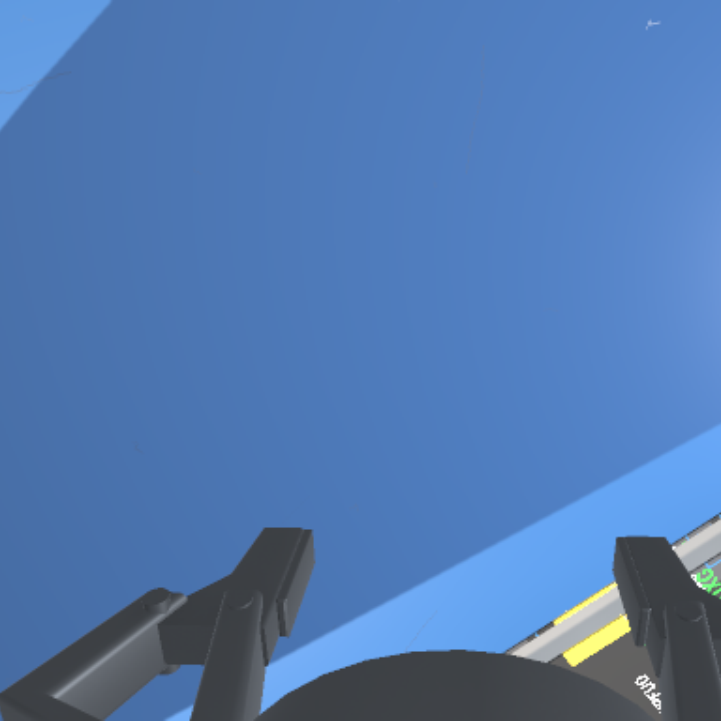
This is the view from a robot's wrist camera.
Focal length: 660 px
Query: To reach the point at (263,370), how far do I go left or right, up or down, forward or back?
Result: left 0.062 m / up 0.015 m / forward 0.065 m
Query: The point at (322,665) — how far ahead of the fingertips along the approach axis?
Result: approximately 0.058 m
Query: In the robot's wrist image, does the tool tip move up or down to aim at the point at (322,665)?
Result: down
